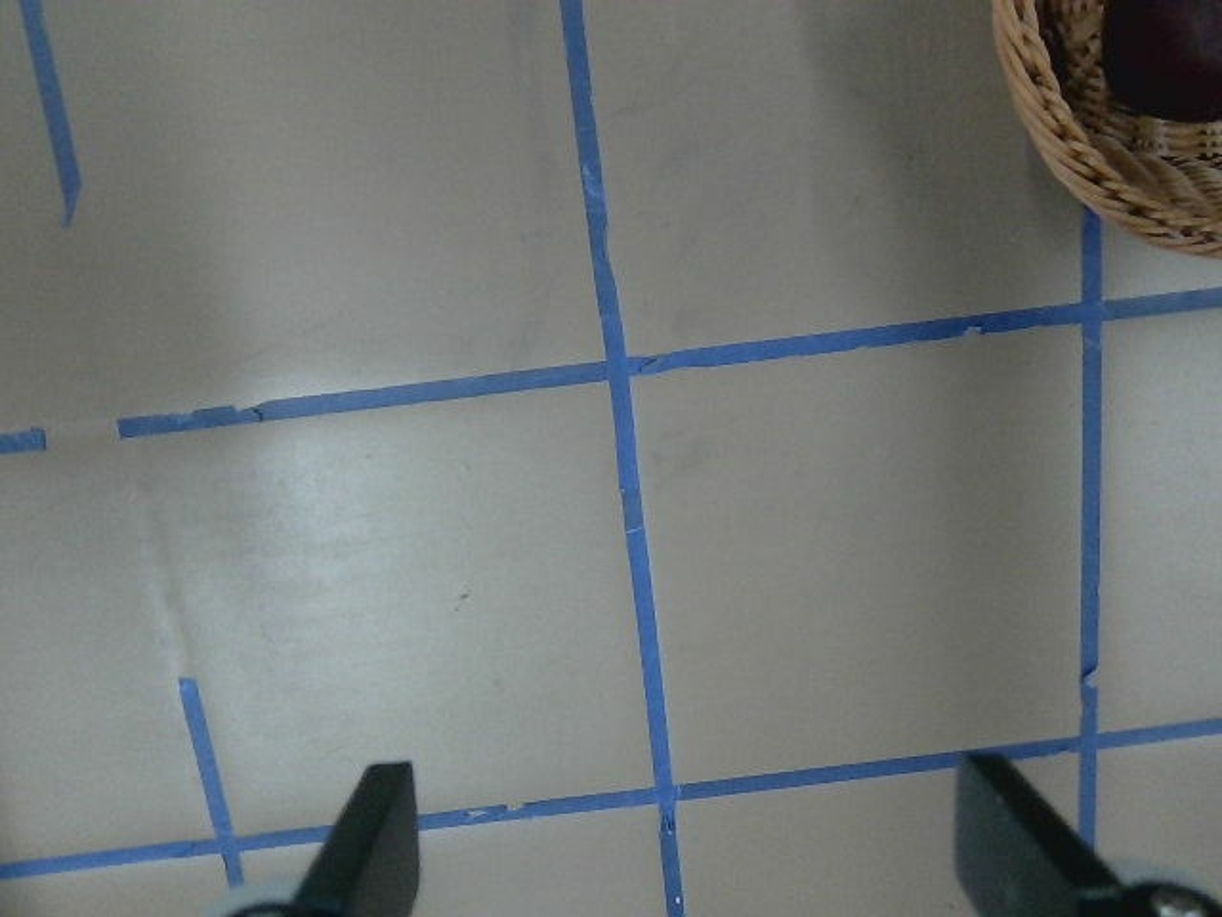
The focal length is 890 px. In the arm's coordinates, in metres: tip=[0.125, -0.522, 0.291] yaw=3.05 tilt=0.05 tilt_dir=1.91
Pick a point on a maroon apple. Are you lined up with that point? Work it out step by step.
Maroon apple: at (1159, 42)
Going straight down, the gripper lands at: (627, 482)
Gap right in the picture: about 0.216 m
Gap up in the picture: about 0.188 m
Picture right, in the arm's axes = (cos(yaw), sin(yaw)) = (cos(3.05), sin(3.05)) = (-0.996, 0.091)
Picture up, in the arm's axes = (-sin(yaw), cos(yaw)) = (-0.091, -0.996)
Move = gap right * picture right + gap up * picture up = 0.216 * (-0.996, 0.091) + 0.188 * (-0.091, -0.996) = (-0.232, -0.168) m
Target = tip + move = (0.125, -0.522) + (-0.232, -0.168) = (-0.107, -0.690) m
Length of the move = sqrt((-0.232)^2 + (-0.168)^2) = 0.286 m
Lined up (within 0.02 m)? 0.286 >= 0.02, so no
